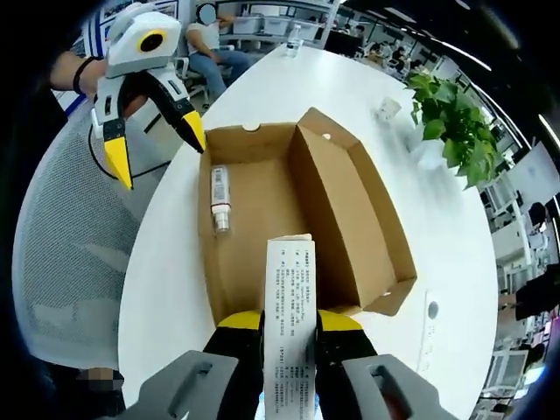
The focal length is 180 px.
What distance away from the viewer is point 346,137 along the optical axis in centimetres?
33.2

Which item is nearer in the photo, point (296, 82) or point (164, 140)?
point (296, 82)

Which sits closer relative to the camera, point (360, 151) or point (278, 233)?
point (278, 233)

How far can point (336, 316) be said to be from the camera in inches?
3.62

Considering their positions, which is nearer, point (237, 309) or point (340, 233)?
point (340, 233)

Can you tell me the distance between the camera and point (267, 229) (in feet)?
0.935

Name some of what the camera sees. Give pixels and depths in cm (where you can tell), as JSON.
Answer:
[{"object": "small white printed carton", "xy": [290, 297], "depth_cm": 9.0}, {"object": "small white cup", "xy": [385, 107], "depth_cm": 47.7}, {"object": "small white bottle", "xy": [219, 198], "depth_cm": 26.0}, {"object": "open cardboard shoe box", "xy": [350, 205], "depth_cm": 25.7}, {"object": "potted plant", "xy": [451, 122]}]

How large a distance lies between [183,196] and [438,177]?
0.736 metres

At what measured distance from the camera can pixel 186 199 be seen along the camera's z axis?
11.16 inches

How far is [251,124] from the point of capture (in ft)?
1.255

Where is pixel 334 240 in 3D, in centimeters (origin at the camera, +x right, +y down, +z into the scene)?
(5.6, 1.9, 22.2)

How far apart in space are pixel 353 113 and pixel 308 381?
643 mm

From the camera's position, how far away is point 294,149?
0.303 metres

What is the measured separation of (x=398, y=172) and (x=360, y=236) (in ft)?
0.984

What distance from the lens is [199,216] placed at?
0.186m

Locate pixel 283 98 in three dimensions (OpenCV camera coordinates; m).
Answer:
(-0.014, -0.374, 0.457)

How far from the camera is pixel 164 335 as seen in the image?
0.192 m

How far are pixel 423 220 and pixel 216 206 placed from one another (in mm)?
451
